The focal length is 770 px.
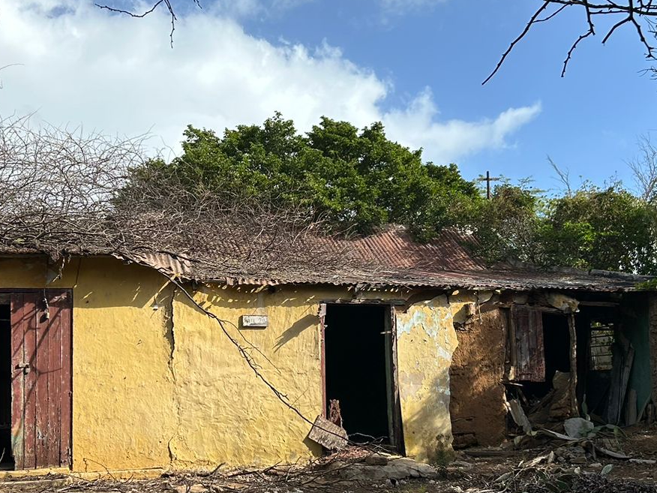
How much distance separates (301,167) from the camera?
82.0 feet

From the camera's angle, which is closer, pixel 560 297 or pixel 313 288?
pixel 313 288

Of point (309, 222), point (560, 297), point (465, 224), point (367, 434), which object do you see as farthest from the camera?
point (465, 224)

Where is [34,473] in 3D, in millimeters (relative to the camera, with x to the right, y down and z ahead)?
(-3645, 2825, 9233)

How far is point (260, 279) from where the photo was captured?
10730 millimetres

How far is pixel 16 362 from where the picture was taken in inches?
376

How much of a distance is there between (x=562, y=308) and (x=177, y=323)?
272 inches

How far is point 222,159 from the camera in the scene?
79.3 ft

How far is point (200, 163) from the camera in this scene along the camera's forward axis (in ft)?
77.2

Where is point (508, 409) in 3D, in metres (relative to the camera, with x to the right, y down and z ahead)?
(2.94, 2.69, 13.00)

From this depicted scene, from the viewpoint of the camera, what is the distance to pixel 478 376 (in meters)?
12.6

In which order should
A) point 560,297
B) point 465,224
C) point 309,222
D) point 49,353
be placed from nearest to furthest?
point 49,353, point 560,297, point 309,222, point 465,224

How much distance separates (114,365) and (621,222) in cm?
1564

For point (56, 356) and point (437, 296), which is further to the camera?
point (437, 296)

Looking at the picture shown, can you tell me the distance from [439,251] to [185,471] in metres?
15.1

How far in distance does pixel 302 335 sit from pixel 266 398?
3.48 ft

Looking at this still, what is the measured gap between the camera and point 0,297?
9.56 m

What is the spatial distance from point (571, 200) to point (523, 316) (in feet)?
32.9

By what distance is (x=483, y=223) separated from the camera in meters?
24.6

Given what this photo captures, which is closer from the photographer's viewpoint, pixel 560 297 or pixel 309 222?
pixel 560 297

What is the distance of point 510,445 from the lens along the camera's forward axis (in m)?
12.5

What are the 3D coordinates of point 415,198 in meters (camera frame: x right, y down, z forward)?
(2.77, -1.53, 25.46)

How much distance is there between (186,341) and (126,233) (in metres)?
1.71
